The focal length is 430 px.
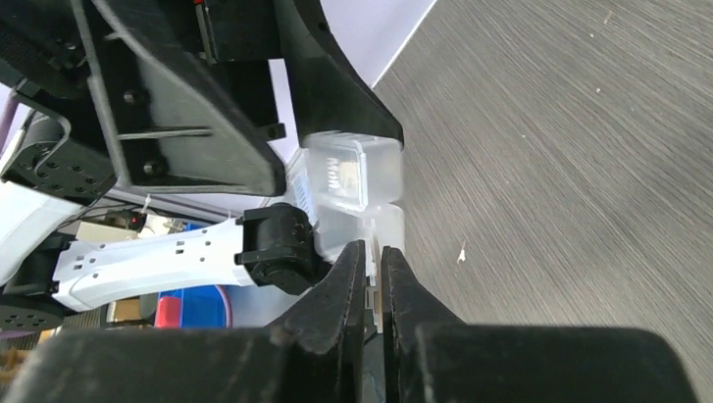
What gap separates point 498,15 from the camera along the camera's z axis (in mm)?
457

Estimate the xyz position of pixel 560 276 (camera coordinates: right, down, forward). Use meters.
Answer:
(0.161, 0.059, 0.324)

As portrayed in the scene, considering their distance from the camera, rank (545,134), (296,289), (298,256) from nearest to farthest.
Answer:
(545,134) → (298,256) → (296,289)

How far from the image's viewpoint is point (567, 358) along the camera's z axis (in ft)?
0.102

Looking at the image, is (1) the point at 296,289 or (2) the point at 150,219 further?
(2) the point at 150,219

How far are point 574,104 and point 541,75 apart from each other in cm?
5.2

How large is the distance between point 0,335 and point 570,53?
2.032 ft

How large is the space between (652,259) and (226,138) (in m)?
0.281

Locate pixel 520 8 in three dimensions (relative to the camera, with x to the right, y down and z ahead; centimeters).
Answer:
(17.2, -20.2, 43.3)

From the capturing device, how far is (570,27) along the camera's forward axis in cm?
37.6

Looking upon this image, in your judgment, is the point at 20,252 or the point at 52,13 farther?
the point at 20,252

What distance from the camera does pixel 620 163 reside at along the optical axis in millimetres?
308

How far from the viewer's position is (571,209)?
13.00 inches

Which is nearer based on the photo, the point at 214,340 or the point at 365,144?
the point at 214,340

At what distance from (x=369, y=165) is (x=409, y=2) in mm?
529

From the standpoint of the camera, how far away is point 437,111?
49.7 cm

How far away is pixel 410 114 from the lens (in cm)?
54.2

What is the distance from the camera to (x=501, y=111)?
0.418m

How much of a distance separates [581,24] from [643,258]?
0.218 m

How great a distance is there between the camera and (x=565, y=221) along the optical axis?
1.088ft

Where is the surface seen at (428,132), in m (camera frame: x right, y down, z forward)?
(0.086, -0.082, 0.503)

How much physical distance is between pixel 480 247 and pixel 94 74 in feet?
1.073

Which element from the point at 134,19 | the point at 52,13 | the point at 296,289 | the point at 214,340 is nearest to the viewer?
the point at 214,340
